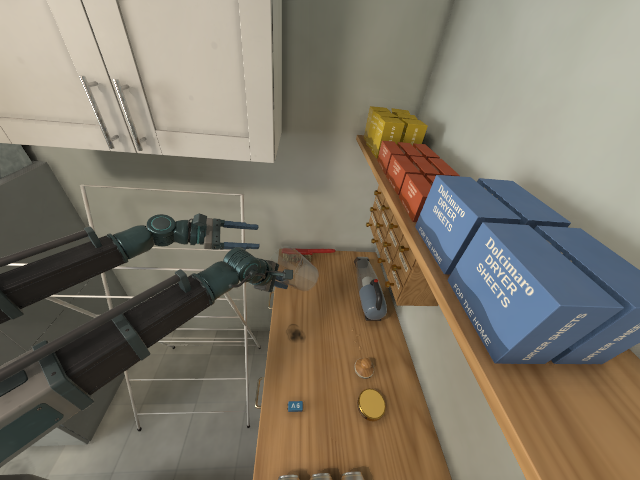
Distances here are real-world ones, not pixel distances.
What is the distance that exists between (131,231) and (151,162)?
0.654 m

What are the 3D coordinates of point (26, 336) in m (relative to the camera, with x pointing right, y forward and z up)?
(-1.177, 1.007, -0.387)

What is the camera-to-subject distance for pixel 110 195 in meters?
1.177

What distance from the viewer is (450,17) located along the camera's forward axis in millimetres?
827

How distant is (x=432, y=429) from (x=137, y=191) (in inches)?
59.62

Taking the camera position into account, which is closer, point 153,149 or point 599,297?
point 599,297

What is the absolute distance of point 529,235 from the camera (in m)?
0.334

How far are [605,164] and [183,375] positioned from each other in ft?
6.916

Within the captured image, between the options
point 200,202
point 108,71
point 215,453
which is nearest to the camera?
point 108,71

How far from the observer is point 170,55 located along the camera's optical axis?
605 millimetres

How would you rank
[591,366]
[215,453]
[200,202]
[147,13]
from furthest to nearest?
[215,453]
[200,202]
[147,13]
[591,366]

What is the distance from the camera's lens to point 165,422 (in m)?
1.457

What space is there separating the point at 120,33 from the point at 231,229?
86.9 cm

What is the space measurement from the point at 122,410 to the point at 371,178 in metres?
1.936

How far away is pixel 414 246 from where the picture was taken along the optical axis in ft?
1.628

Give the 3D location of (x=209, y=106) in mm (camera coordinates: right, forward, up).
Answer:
(-298, 678, 360)

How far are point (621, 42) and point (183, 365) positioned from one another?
2.236 m

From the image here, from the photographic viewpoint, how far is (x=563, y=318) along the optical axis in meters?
0.256

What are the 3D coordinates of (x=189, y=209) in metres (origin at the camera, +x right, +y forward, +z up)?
(-0.647, 1.245, 0.151)

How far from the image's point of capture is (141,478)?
50.05 inches

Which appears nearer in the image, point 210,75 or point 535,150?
point 535,150

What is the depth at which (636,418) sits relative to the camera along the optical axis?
28.2 centimetres
